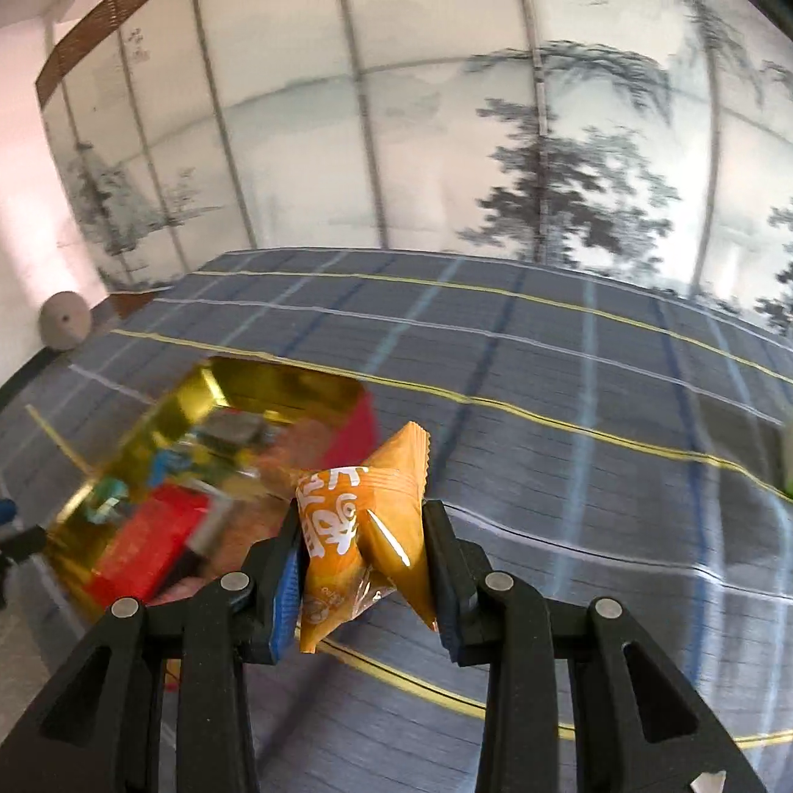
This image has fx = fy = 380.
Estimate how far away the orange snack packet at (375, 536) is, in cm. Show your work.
True size ~ 3.0 cm
Edge pixels: (304, 539), (423, 535)
Size in the image = sqrt((423 - 304)**2 + (539 - 535)**2) = 119 px
Depth = focal length * true size / size in the image = 380 * 3.0 / 119 = 9.6 cm
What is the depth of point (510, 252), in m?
0.909
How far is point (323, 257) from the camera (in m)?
0.628
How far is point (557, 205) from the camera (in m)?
0.754
